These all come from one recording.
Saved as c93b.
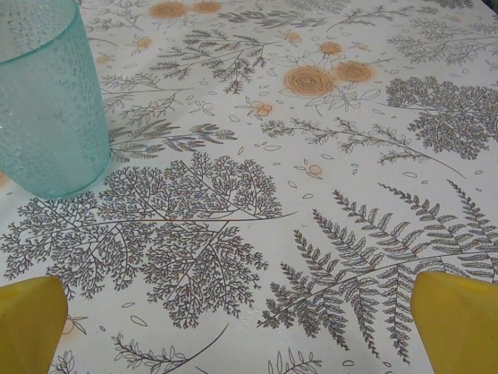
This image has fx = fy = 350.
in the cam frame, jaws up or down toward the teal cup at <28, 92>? It's up.
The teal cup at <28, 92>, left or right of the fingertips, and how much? About 8.5 cm left.
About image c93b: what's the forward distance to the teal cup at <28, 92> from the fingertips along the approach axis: The teal cup at <28, 92>: 7.1 cm.
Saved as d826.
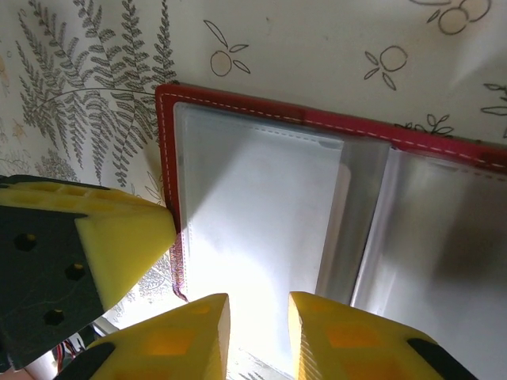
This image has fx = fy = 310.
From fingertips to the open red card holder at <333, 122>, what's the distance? 5.8 cm in a straight line.
